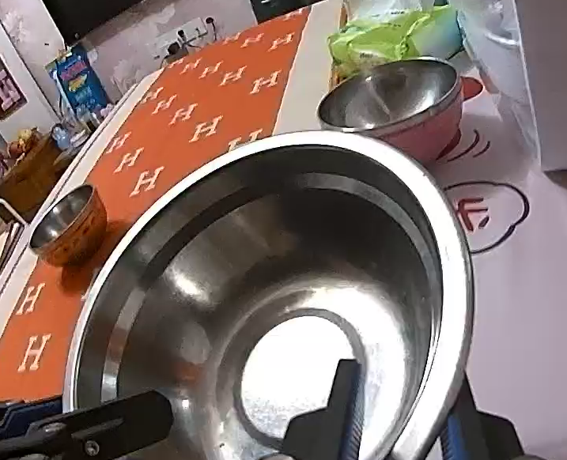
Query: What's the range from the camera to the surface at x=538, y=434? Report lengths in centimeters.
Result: 20
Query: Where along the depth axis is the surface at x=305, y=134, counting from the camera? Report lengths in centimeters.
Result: 17
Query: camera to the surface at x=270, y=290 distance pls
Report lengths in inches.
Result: 8
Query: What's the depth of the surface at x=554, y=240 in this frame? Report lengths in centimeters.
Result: 27
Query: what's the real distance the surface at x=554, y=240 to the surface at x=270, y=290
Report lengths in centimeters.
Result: 19
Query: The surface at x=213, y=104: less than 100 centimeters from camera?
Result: Yes
